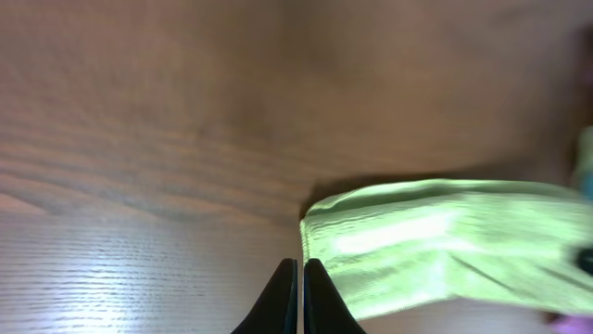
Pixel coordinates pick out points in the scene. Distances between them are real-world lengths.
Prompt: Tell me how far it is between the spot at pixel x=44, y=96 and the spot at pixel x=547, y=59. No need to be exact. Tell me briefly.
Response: Straight line: 54 centimeters.

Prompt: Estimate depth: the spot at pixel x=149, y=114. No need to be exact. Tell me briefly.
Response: 23 centimeters.

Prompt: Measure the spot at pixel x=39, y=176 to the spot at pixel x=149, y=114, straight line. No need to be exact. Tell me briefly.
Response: 8 centimeters or so.

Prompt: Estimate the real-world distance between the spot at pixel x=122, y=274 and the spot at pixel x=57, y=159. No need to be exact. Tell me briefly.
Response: Estimated: 10 centimeters.

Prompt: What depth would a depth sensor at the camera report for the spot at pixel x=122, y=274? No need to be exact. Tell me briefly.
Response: Estimated at 23 centimeters.

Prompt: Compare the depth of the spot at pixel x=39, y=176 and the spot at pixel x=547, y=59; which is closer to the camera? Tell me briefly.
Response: That's the spot at pixel x=39, y=176.

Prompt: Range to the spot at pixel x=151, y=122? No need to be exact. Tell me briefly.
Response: Roughly 23 centimeters from the viewpoint.

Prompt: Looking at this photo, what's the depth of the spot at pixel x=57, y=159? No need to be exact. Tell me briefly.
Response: Estimated at 21 centimeters.

